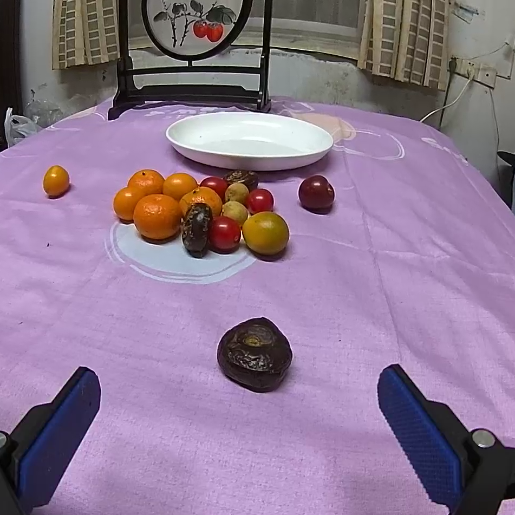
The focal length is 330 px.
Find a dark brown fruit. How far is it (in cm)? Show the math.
Position in the image: (255, 354)
Edge pixels: (223, 335), (286, 370)
Size in the image = sqrt((286 - 223)^2 + (370 - 335)^2) = 72 px
Actual size: about 4.2 cm
Distance = focal length * actual size / size in the image = 330 * 4.2 / 72 = 19.2 cm
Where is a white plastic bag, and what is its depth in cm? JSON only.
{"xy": [18, 126], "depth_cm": 103.0}
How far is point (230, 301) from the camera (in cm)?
24.0
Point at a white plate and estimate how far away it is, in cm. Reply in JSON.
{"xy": [228, 138], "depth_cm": 51.4}
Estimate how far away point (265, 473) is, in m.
0.142
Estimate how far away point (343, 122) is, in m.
0.597
